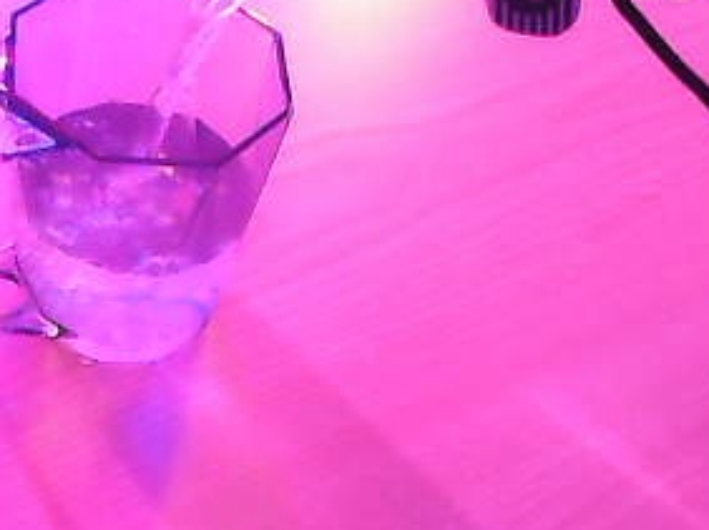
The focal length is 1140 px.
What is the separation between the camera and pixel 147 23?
13.53 inches

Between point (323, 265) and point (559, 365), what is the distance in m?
0.092

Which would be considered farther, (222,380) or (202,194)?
(222,380)

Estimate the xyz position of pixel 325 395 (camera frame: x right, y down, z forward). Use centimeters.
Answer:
(-0.9, 4.4, 38.5)

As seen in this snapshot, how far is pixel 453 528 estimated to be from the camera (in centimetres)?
36.4

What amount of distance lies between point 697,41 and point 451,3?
0.383ft

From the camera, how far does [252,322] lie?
0.398 meters

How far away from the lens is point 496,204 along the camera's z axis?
1.529 feet

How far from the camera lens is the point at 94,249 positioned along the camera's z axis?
1.047 ft

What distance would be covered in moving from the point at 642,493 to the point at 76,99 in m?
0.225

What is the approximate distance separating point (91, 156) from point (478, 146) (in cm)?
22.9

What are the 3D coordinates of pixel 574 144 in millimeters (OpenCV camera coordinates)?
(90, -49, 500)

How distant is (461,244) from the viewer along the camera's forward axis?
0.447 m

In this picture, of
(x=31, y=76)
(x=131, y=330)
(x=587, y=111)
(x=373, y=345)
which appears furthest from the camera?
(x=587, y=111)

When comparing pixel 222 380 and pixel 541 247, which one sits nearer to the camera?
pixel 222 380

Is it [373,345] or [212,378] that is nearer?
[212,378]

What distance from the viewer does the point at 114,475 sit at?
34.4cm

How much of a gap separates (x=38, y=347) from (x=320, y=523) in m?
0.109

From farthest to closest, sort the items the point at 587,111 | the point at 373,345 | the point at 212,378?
the point at 587,111
the point at 373,345
the point at 212,378

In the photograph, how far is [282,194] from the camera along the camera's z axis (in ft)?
1.447

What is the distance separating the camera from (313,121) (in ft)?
1.547

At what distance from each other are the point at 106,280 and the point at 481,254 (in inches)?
6.57

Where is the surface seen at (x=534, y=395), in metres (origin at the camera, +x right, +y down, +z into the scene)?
(0.062, 0.046, 0.408)
